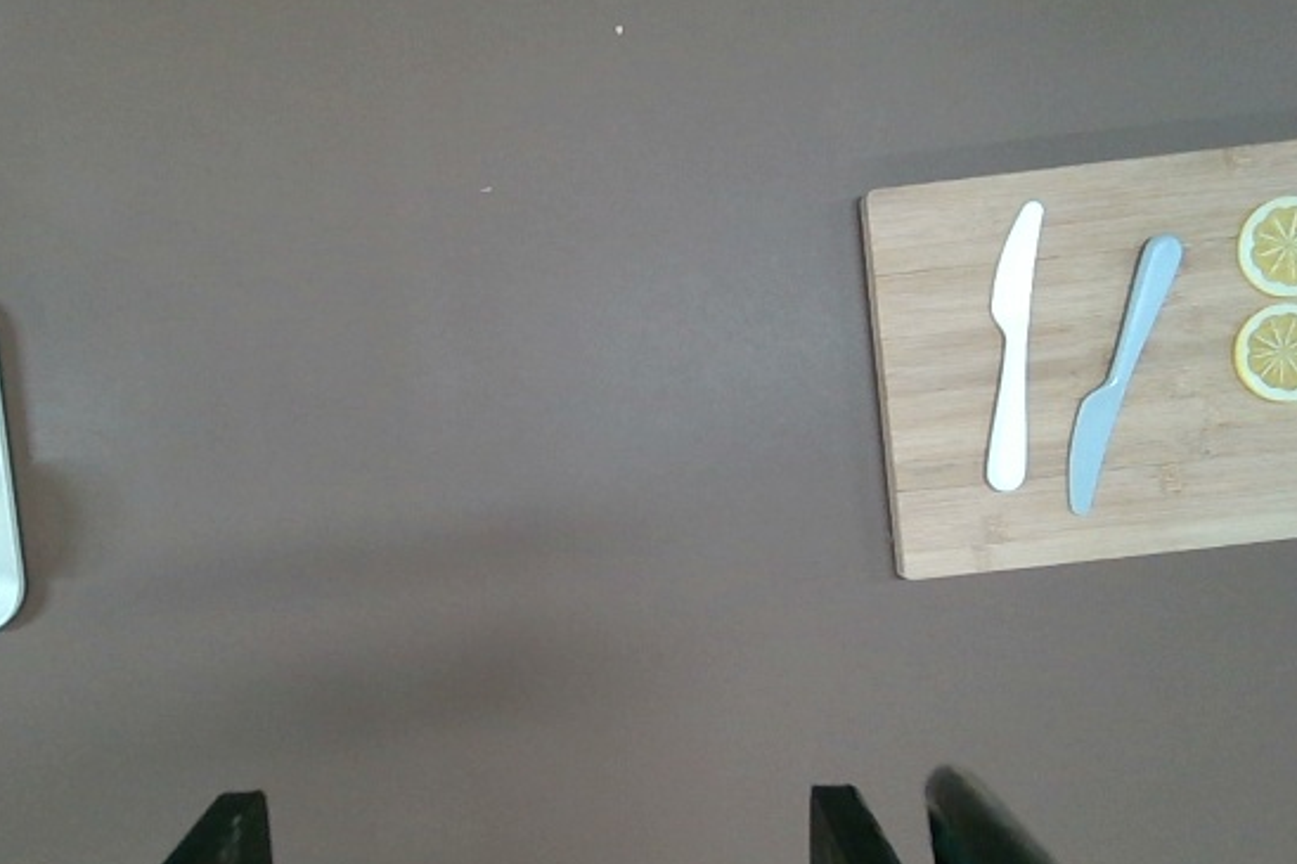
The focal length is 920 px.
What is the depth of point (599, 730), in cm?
58.2
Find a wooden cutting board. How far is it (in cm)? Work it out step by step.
Pixel: (1212, 465)
Opposite edges: (1103, 164), (1145, 552)
Apparent size = √((1145 − 1103)² + (552 − 164)²) = 390 px
True size ≈ 23.6 cm
Distance from the camera = focal length × true size ÷ apparent size = 920 × 23.6 ÷ 390 = 55.7 cm
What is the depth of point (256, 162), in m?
0.570
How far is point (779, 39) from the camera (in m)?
0.558
